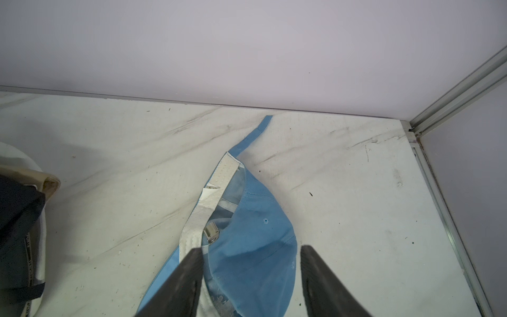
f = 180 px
**How far past the fingertips, in the pointing direction, is the light blue baseball cap near (255, 247) in cm?**
9.4

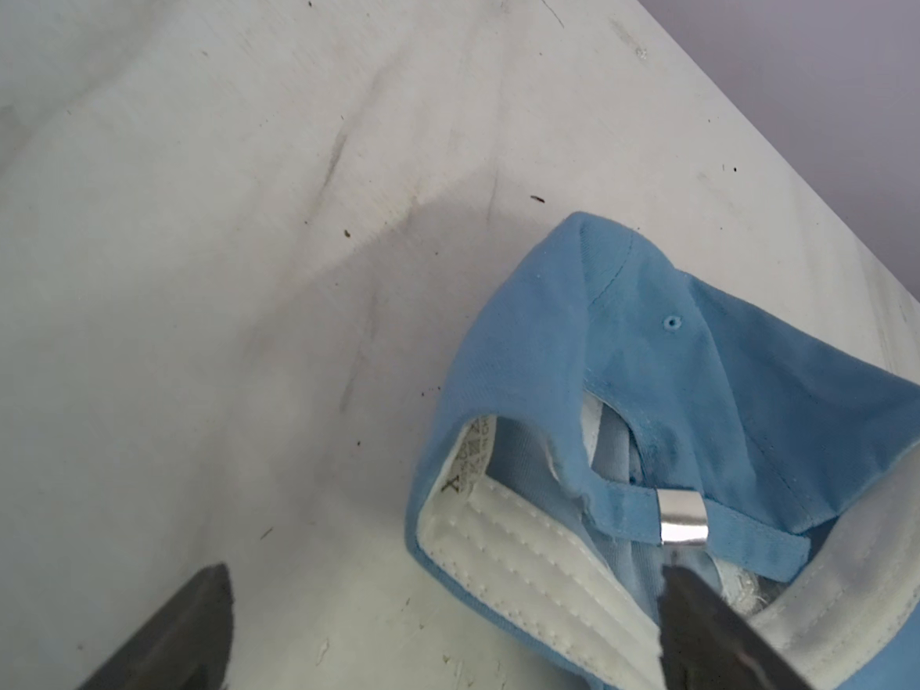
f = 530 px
**How far past the fingertips, in the pointing direction, is the silver buckle near (681, 522) in cm?**
7.7

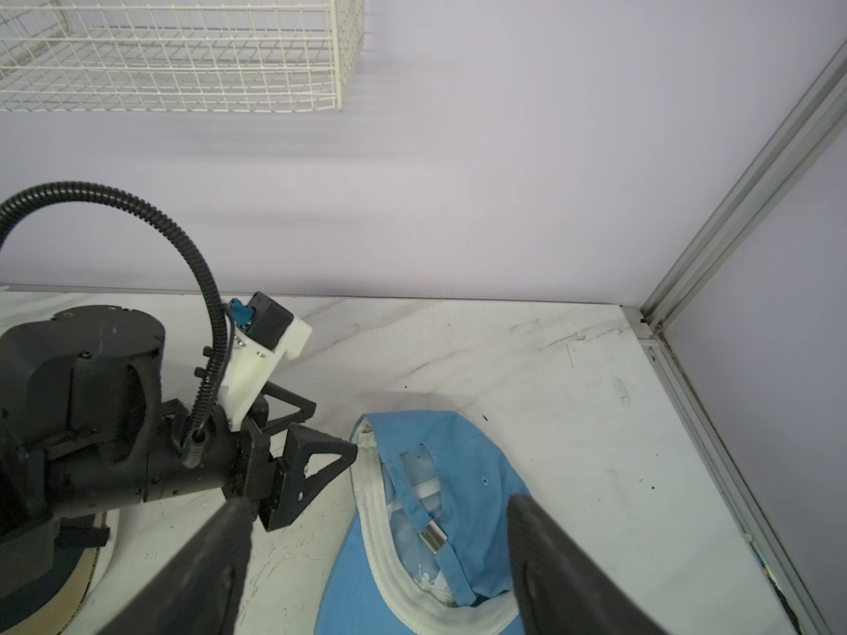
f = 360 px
**How far past the fingertips, in the pointing direction, is the silver buckle near (433, 539) in cm?**
15.3

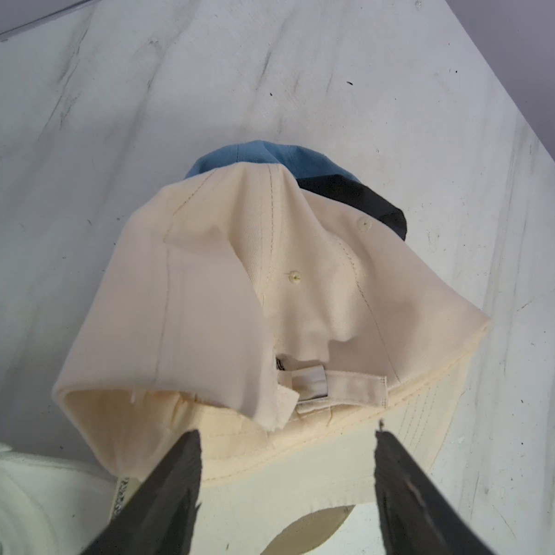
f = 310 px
**How far past the fingertips, in the pointing direction, is the blue cotton cap near (267, 153) in cm?**
20.8

